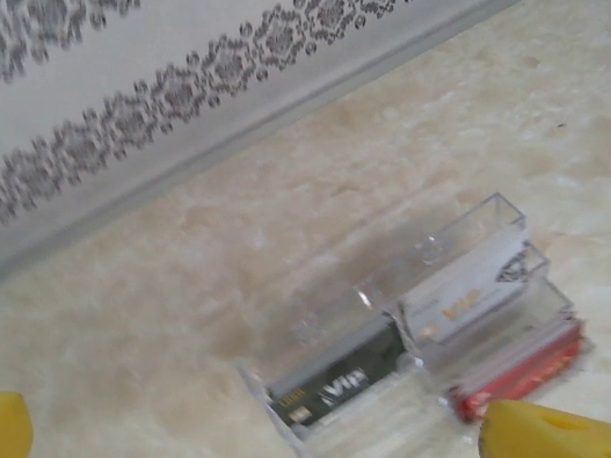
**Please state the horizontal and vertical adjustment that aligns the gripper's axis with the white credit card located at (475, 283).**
13 centimetres to the right, then 6 centimetres down

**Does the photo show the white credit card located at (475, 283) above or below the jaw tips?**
above

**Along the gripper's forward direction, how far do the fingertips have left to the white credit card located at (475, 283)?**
approximately 17 centimetres

